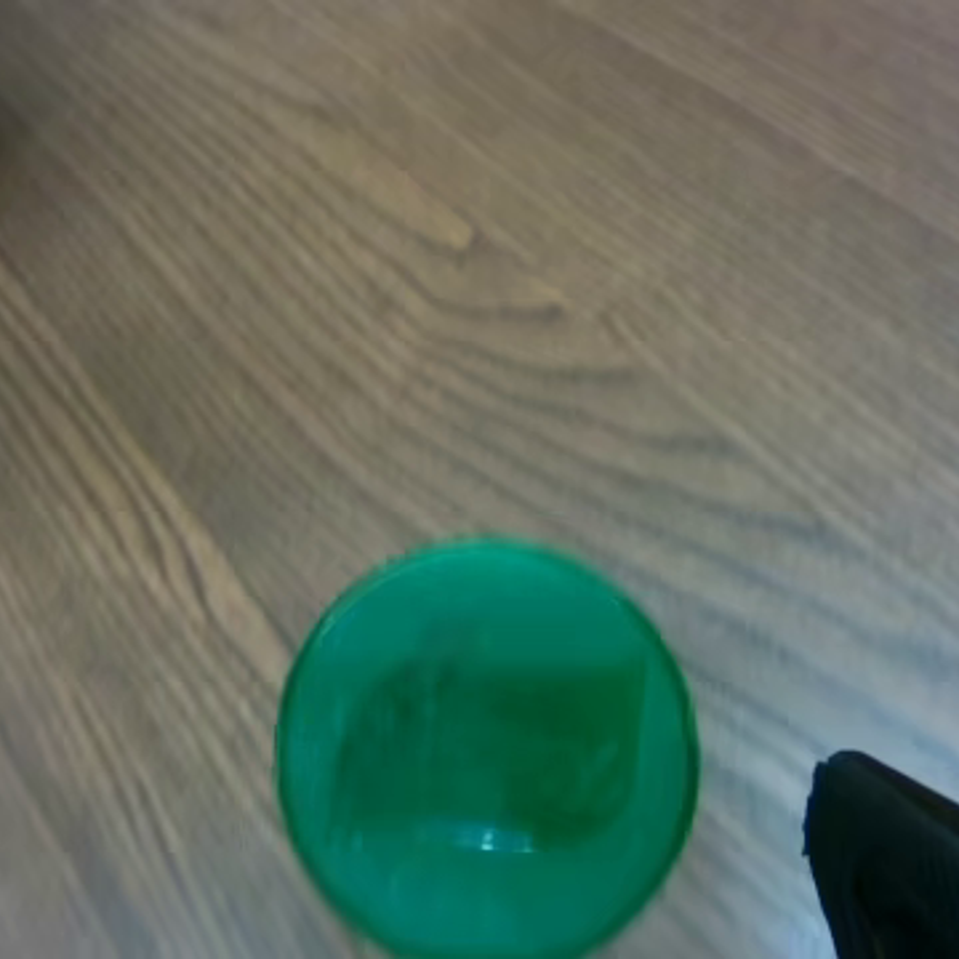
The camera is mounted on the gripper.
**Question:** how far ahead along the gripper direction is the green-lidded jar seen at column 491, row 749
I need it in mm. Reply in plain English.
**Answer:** The gripper's remaining advance to be level with the green-lidded jar seen at column 491, row 749 is 30 mm.

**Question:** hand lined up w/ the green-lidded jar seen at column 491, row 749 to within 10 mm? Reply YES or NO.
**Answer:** NO.

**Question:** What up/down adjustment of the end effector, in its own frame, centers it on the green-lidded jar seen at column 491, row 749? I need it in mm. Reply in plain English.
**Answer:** The up/down move of the end effector in its own frame that lines it up with the green-lidded jar seen at column 491, row 749 is 21 mm down.

